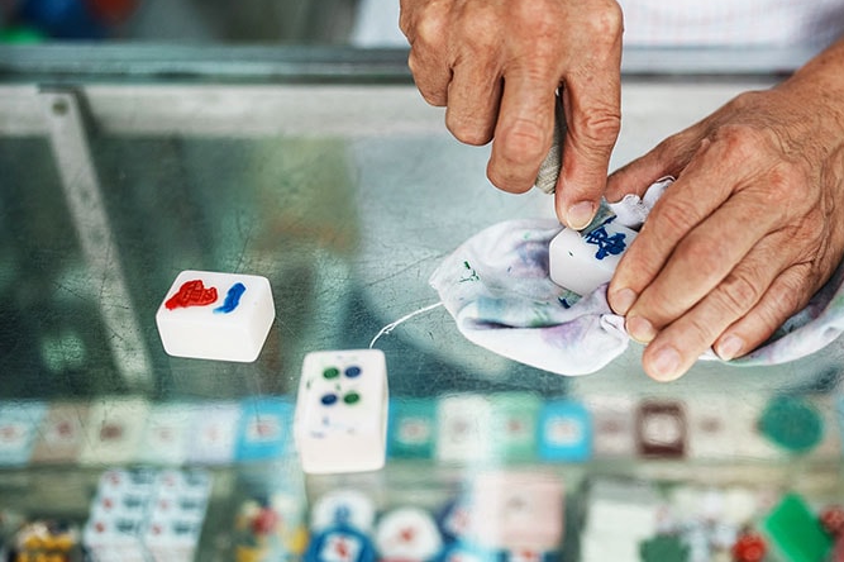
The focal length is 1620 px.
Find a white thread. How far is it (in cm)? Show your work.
Location: (400, 322)
Edge pixels: (368, 343), (442, 301)
Size in the image = √((442 - 368)² + (343 - 301)²) = 85 px
Real size ≈ 3.6 cm
Distance from the camera = focal length · real size / size in the image = 1620 · 3.6 / 85 = 68.6 cm
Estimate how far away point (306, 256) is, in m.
0.736
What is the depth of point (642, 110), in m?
0.836
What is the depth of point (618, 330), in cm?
69.3
